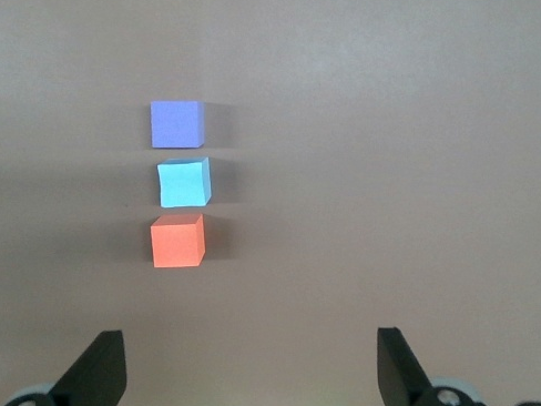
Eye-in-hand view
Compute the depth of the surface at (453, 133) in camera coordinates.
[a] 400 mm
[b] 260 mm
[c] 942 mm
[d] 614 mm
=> [d]
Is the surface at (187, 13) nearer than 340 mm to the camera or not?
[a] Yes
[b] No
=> [b]
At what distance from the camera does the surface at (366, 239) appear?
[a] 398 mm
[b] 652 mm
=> [b]
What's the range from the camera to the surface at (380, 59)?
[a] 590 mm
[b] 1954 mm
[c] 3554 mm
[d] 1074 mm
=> [a]
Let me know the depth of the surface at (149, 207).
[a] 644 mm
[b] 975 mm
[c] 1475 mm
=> [a]
